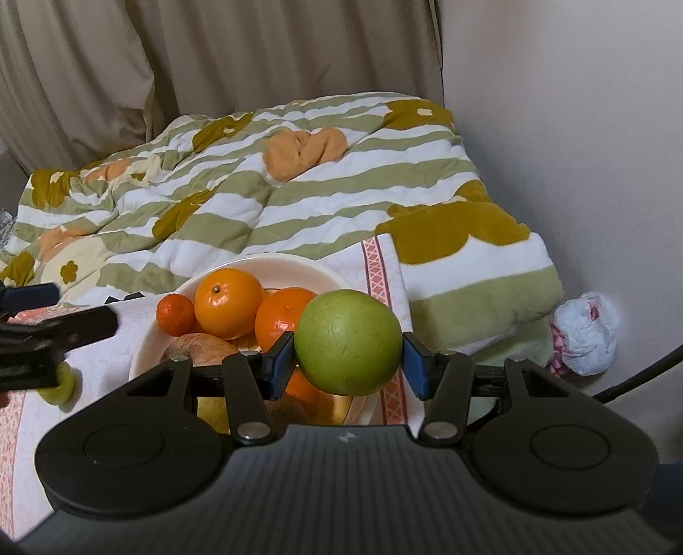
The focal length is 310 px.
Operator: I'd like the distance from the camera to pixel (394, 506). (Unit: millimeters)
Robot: Approx. 38 mm.
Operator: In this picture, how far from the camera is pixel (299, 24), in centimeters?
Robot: Approx. 94.2 cm.
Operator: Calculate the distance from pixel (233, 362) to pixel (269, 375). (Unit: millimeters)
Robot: Approx. 13 mm.
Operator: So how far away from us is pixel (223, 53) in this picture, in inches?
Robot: Approx. 39.3 in.
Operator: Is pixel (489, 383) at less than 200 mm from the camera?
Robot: Yes.
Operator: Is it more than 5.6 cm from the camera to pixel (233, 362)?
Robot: Yes.
